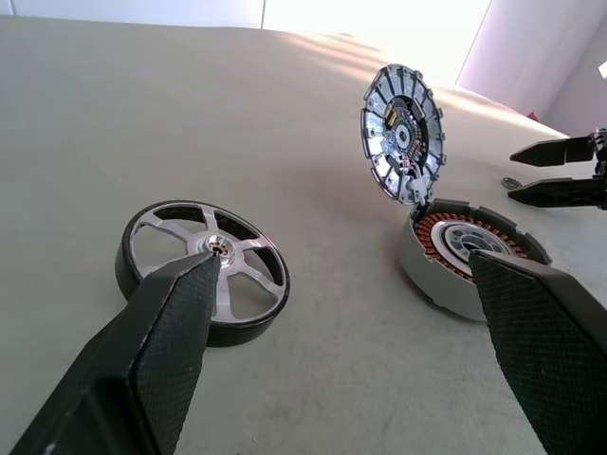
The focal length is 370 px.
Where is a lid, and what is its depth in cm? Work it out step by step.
Position in the image: (401, 130)
Edge pixels: (400, 65), (406, 203)
Apparent size = √((406 − 400)² + (203 − 65)²) = 138 px
Physical size ≈ 8.9 cm
Depth = focal length × physical size ÷ apparent size = 370 × 8.9 ÷ 138 = 23.9 cm
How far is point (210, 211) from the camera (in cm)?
19.9
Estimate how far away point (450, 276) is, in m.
0.20
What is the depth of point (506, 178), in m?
0.40
